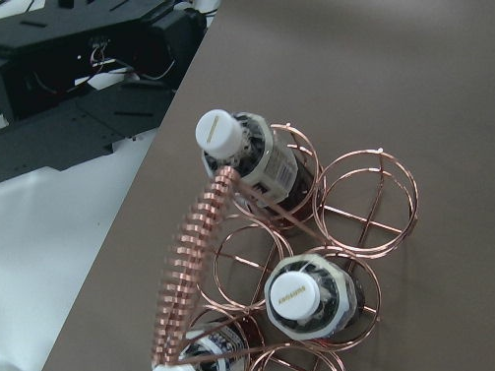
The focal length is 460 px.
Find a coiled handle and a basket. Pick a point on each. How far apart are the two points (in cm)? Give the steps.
Coiled handle: at (191, 270), depth ≈ 33.8 cm
Basket: at (364, 225), depth ≈ 49.7 cm
Gap across the image ≈ 17.4 cm
Depth gap = 49.7 - 33.8 = 15.9 cm
Total distance = √(gap across the image² + depth gap²) = √(17.4² + 15.9²) = 23.6 cm
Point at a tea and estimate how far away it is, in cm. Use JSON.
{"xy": [306, 296], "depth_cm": 30.2}
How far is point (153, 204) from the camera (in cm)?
57.6
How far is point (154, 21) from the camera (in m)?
0.565
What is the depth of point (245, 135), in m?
0.352
